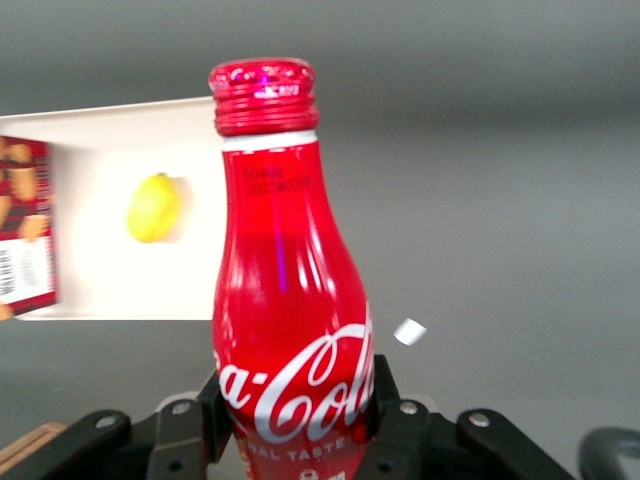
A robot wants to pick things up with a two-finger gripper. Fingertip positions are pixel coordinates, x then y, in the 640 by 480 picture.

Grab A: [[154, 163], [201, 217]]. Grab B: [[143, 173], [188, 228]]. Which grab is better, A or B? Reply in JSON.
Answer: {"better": "B", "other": "slips"}

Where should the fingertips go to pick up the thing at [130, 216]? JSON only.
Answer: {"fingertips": [[129, 200], [192, 222]]}

